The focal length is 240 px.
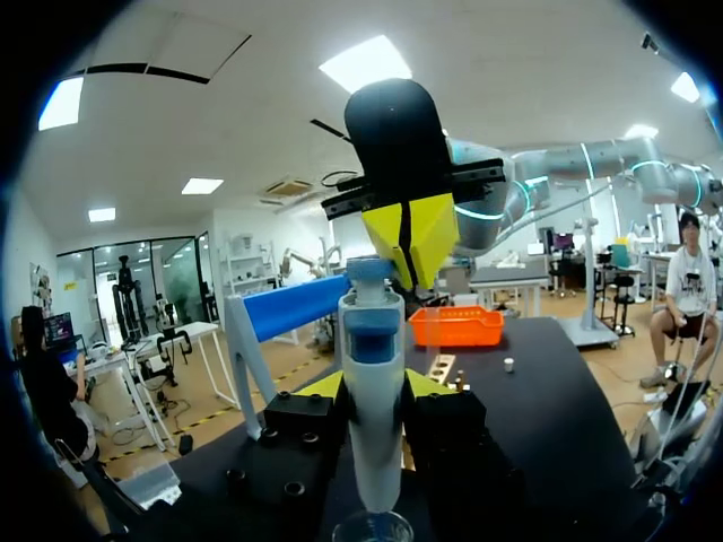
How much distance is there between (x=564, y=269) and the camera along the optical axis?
3515 mm

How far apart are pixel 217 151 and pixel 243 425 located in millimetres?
3061

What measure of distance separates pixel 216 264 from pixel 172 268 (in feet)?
4.98

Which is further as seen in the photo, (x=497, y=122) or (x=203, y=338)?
(x=203, y=338)

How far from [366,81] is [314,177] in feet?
8.41

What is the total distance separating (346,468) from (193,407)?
2187 mm

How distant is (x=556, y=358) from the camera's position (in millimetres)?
453

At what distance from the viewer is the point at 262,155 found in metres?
2.62

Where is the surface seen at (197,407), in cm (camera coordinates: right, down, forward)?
(-160.0, 113.5, 152.5)

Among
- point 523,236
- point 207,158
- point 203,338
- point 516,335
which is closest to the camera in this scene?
point 516,335

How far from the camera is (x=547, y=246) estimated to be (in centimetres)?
411.8

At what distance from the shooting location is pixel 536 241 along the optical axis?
4.36 metres

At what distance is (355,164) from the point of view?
359.9cm

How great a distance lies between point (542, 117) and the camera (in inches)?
76.30

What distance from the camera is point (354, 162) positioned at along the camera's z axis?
3491 mm

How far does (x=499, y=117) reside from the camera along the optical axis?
2.17 metres

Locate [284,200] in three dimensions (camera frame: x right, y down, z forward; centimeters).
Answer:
(-194.3, -179.8, 478.7)

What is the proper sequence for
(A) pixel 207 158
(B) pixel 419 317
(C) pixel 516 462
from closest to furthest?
(C) pixel 516 462 → (B) pixel 419 317 → (A) pixel 207 158

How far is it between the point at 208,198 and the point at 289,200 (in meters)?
1.90

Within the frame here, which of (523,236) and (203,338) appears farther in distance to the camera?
(523,236)

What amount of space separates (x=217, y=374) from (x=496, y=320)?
288.1 cm

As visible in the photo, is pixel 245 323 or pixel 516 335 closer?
pixel 245 323

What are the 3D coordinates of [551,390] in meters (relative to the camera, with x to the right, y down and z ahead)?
(0.360, 0.217, 0.347)
